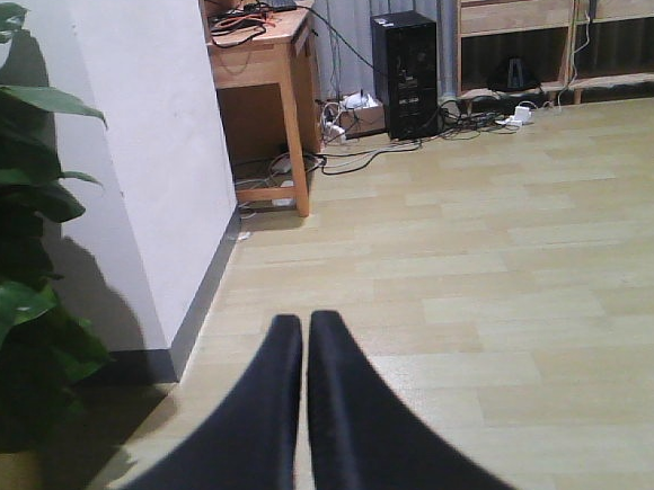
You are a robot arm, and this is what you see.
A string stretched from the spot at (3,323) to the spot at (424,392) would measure 96 centimetres.
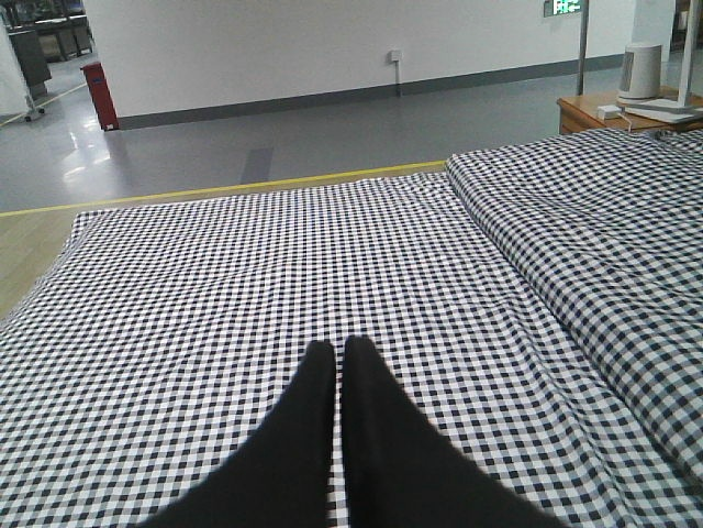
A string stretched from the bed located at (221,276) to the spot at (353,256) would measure 27 centimetres.
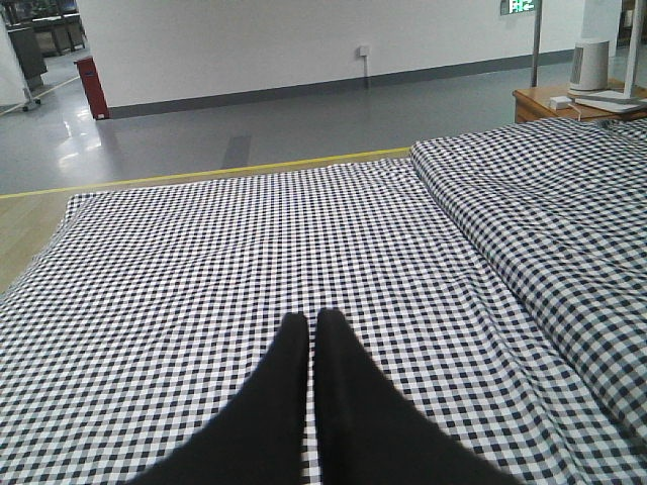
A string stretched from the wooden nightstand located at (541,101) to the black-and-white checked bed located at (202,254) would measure 141 centimetres.
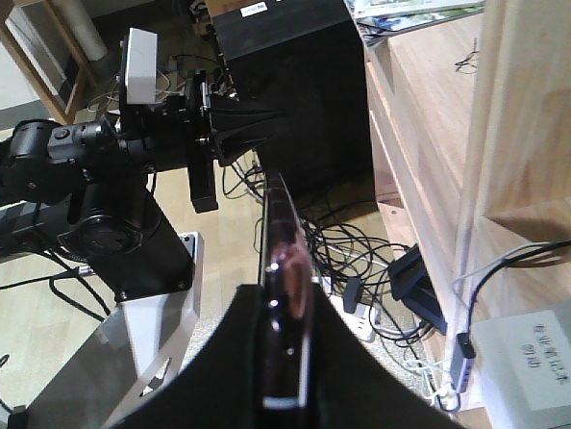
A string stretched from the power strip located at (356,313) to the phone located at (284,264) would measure 125 centimetres.
